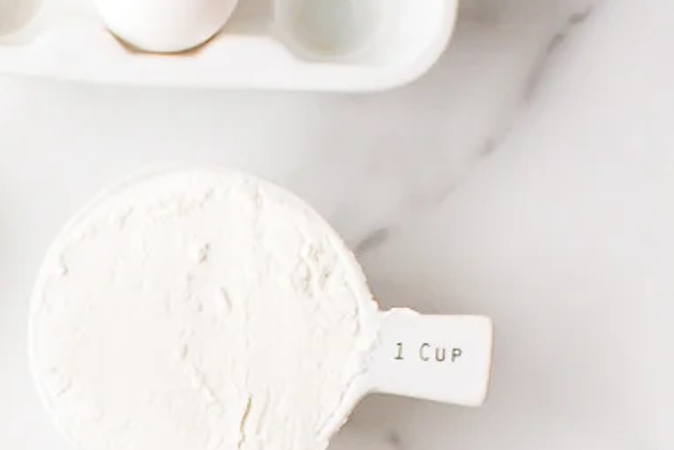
The estimated depth of the white 1 cup measuring cup at pixel (221, 331) from the camera is 68.5 cm.
The white 1 cup measuring cup at pixel (221, 331) lies at a distance from the spot at (335, 146) of about 7.9 cm.
The spot at (356, 41) sits 72.2 cm from the camera.
